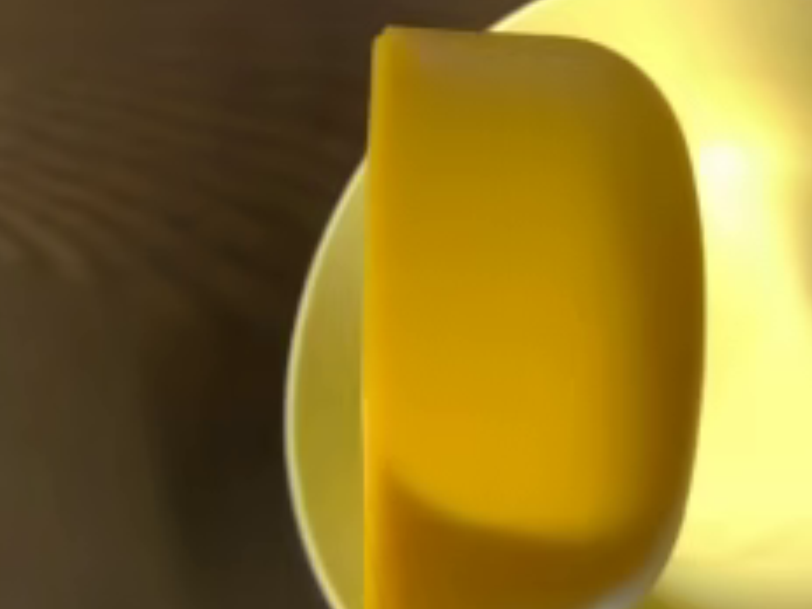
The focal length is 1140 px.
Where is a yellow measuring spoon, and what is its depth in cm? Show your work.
Pixel: (530, 236)
Endpoints: (365, 447), (691, 447)
Apparent size = 691 - 365 = 326 px
Physical size ≈ 3.0 cm
Distance = focal length * physical size / apparent size = 1140 * 3.0 / 326 = 10.5 cm
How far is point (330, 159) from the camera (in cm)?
34.6
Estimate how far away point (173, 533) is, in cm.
36.8
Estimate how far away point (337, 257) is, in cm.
21.1
